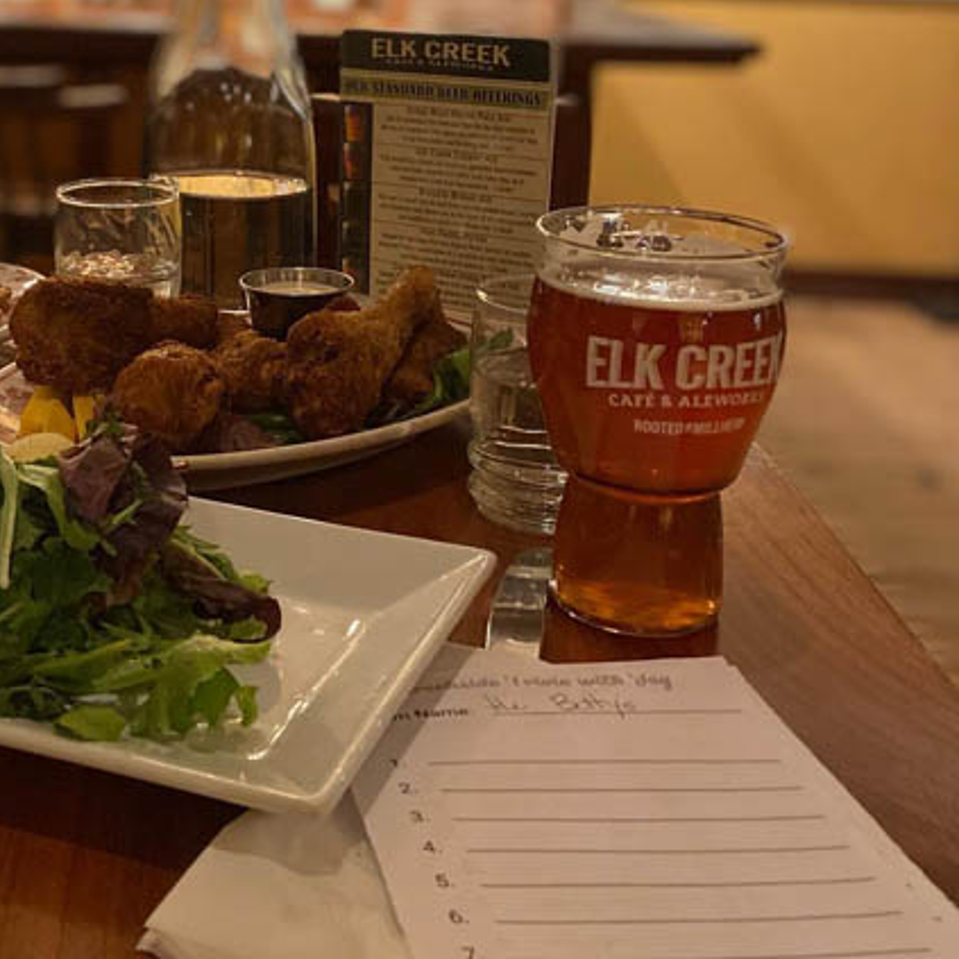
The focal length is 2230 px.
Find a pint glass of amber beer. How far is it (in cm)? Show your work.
Position in the image: (651, 397)
Edge pixels: (633, 629), (665, 211)
Size in pixels = sqrt((665 - 633)^2 + (629 - 211)^2) = 419 px
True size: about 16.6 cm
Distance = focal length * true size / size in pixels = 2230 * 16.6 / 419 = 88.3 cm
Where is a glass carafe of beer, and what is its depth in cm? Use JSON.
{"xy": [232, 71], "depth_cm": 124.6}
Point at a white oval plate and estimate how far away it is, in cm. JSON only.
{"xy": [207, 470], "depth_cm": 98.1}
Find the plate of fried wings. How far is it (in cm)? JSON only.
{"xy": [230, 377], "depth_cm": 101.9}
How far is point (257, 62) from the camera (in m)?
1.25
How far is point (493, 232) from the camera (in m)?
1.09
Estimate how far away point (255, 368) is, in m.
1.02
